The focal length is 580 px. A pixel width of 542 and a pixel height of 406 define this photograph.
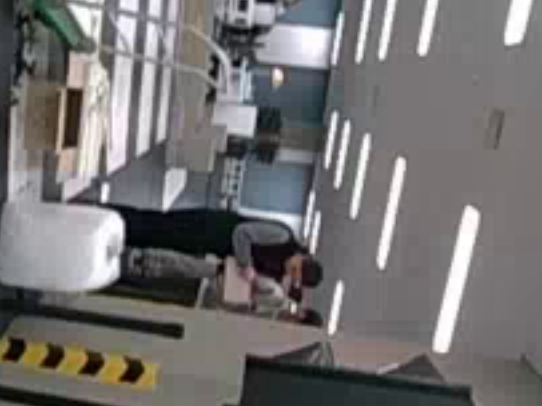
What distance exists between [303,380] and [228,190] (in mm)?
12255

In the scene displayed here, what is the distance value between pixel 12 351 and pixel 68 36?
4.878 feet

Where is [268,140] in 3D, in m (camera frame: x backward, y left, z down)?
(-13.653, 0.114, -1.457)

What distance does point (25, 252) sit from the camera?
7.890ft

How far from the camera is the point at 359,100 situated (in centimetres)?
1017.5

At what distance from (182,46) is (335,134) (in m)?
5.84

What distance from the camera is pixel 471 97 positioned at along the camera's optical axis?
4907 millimetres

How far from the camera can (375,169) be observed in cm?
812.1

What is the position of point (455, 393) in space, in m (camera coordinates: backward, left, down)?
(-1.883, -0.560, 0.594)

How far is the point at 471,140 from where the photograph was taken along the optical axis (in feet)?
15.60

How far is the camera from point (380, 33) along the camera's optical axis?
9.16 m

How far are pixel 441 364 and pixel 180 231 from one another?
5.364 ft

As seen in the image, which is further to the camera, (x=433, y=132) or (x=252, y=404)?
(x=433, y=132)

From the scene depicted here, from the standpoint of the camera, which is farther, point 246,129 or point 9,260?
point 246,129

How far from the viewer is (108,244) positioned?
2530 mm

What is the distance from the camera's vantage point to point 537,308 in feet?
10.90

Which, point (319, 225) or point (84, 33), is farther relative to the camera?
point (319, 225)

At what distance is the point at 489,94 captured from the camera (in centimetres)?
453.6

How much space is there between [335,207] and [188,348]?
329.26 inches

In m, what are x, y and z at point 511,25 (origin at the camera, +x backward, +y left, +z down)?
(-4.178, -1.589, -1.196)

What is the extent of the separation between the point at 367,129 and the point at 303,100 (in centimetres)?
470.6

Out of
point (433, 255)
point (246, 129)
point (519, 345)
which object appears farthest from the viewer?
point (246, 129)

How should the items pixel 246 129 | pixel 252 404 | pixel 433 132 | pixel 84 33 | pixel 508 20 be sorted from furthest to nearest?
pixel 246 129, pixel 433 132, pixel 508 20, pixel 84 33, pixel 252 404
